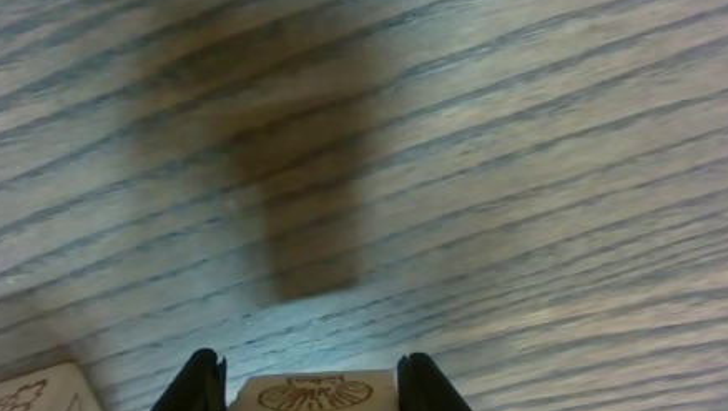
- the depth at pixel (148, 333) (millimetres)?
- 134 mm
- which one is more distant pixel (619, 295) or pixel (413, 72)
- pixel (619, 295)
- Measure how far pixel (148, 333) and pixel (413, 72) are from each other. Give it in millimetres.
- 91 mm
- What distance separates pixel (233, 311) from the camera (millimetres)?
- 135 mm
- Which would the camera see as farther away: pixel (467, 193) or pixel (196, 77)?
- pixel (467, 193)
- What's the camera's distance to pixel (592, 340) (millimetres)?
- 156 mm
